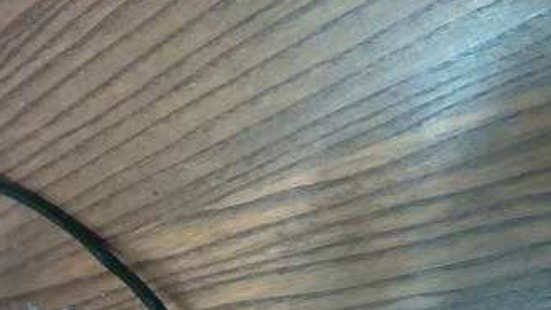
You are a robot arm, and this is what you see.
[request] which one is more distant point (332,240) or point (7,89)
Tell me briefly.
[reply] Looking at point (332,240) and point (7,89), the one further back is point (7,89).
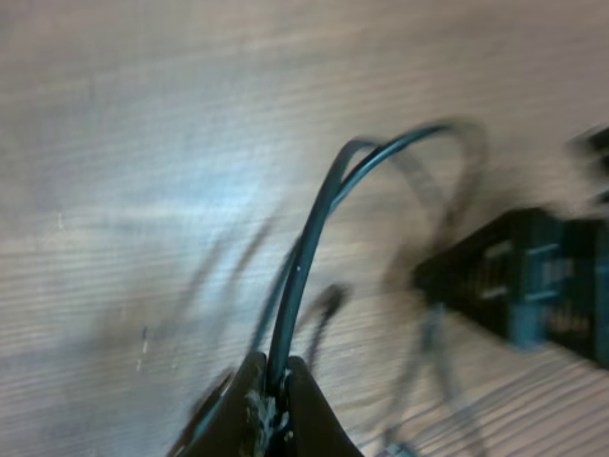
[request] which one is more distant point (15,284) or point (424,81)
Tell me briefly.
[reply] Looking at point (15,284) and point (424,81), the one further back is point (424,81).
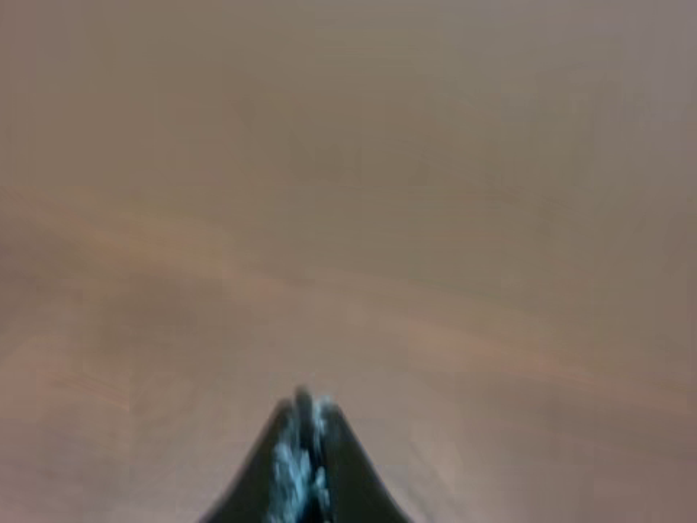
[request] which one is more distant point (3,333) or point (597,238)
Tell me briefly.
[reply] Looking at point (3,333) and point (597,238), the one further back is point (597,238).
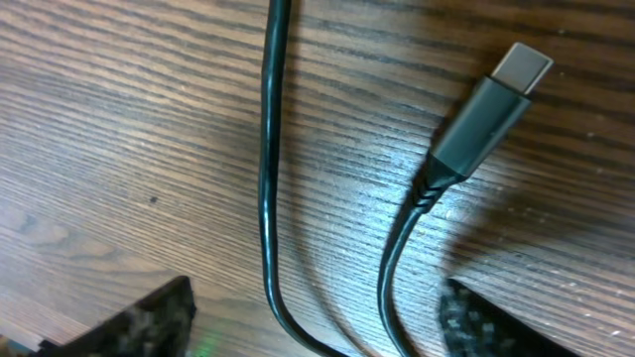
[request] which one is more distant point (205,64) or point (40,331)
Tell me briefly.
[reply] Looking at point (205,64) and point (40,331), the one further back is point (40,331).
